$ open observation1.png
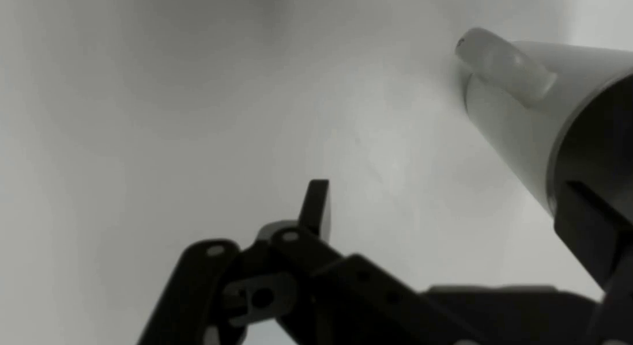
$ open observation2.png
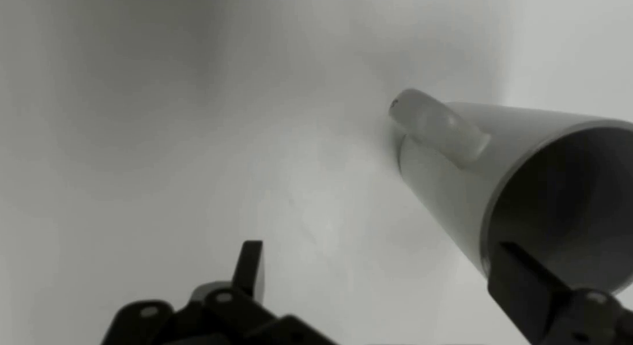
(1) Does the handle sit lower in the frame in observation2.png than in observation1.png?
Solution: yes
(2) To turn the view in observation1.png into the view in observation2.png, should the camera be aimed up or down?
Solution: up
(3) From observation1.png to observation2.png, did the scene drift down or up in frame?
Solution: down
